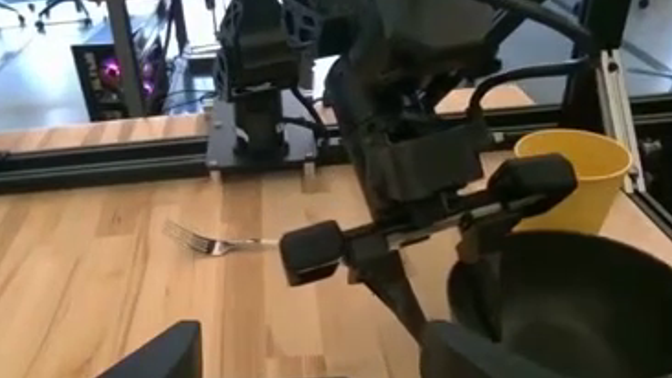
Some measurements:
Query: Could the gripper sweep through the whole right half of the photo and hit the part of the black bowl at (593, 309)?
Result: Yes.
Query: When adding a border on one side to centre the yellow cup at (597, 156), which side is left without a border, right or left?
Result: Left.
